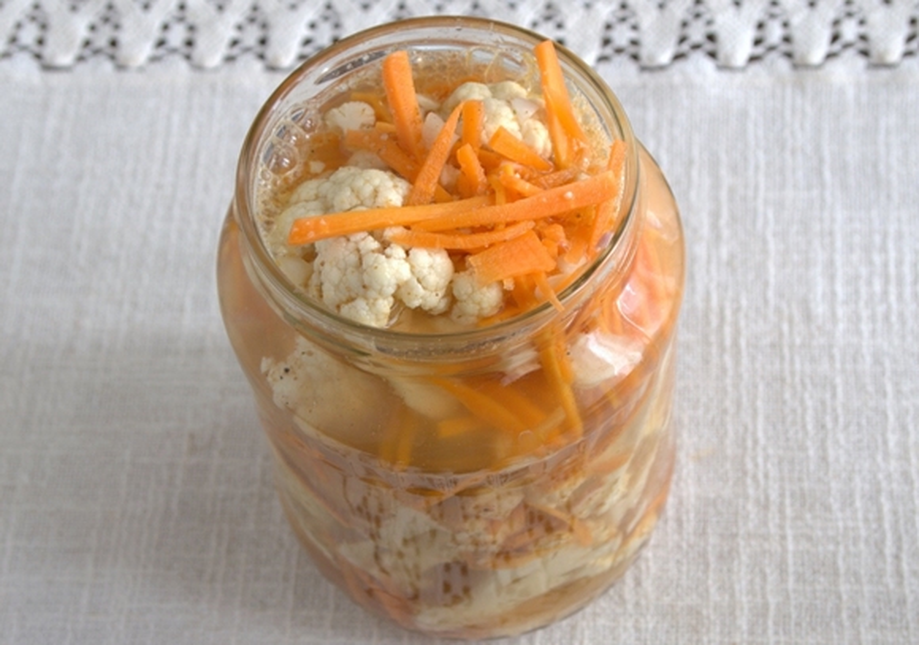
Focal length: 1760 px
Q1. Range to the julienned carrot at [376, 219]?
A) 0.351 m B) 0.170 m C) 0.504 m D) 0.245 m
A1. A

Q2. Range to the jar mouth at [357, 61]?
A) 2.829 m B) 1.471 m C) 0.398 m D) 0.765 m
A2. C

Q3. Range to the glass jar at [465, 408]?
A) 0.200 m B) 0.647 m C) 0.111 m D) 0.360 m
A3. D

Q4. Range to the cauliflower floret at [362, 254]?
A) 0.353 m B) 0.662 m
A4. A

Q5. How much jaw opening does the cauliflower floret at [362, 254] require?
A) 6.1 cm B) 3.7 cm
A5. B

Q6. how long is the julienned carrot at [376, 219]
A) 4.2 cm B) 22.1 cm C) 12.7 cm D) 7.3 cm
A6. A

